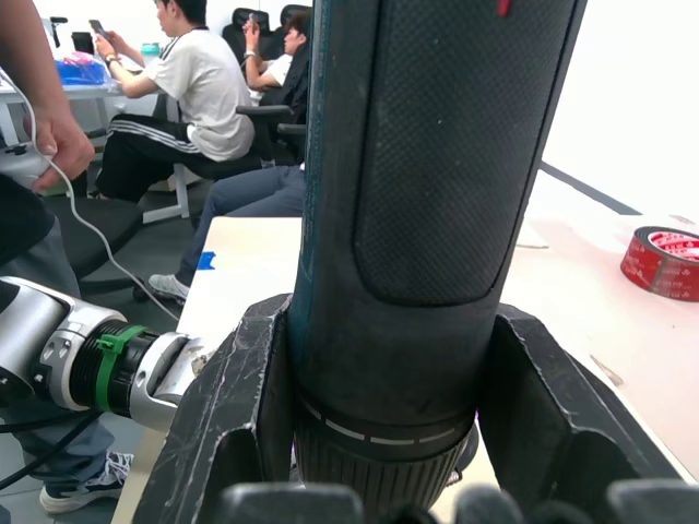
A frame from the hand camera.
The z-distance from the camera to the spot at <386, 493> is 81 mm.
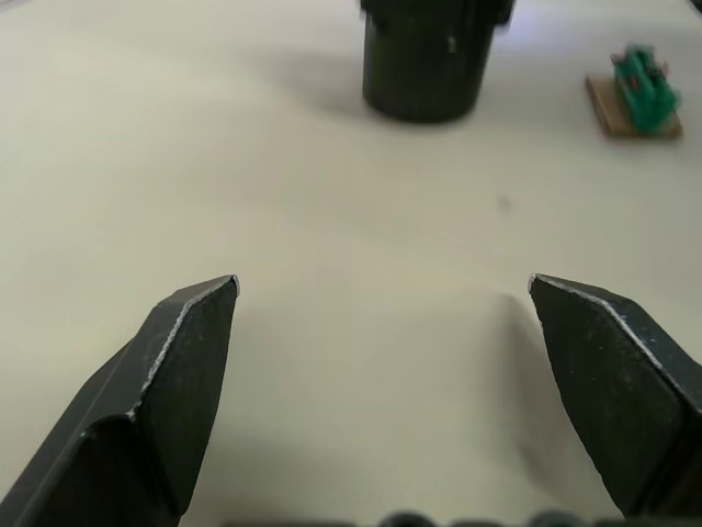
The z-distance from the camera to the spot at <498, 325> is 105 mm.
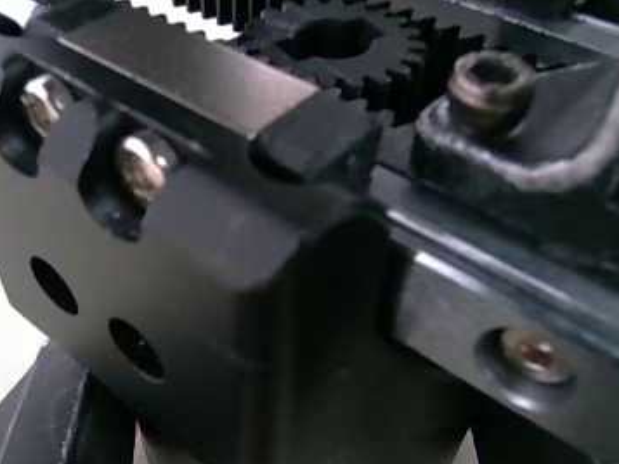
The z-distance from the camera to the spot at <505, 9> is 70 mm.
